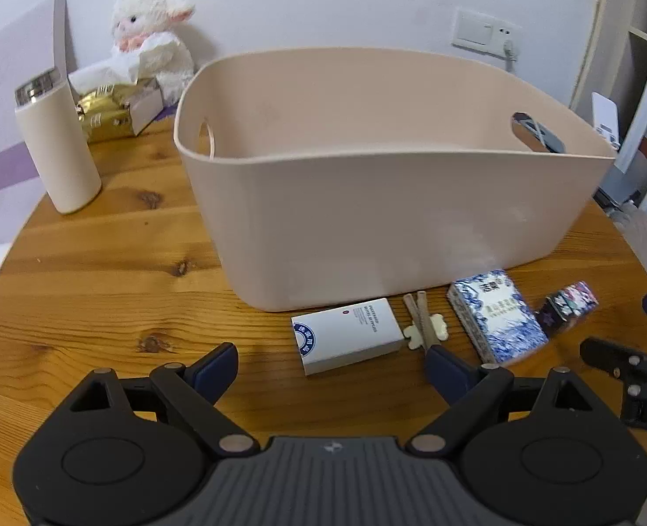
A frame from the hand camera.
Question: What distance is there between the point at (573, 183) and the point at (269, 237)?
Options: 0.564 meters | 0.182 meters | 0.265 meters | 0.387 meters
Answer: 0.182 meters

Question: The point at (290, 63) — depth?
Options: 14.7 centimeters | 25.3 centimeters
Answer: 25.3 centimeters

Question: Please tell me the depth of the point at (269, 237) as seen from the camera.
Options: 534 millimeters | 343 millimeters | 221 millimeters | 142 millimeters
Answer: 142 millimeters

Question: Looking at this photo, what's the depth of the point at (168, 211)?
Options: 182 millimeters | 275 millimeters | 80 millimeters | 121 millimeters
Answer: 275 millimeters

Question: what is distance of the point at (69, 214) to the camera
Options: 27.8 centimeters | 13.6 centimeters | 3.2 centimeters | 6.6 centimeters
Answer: 27.8 centimeters

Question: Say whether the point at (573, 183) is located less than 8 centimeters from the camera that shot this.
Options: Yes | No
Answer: No

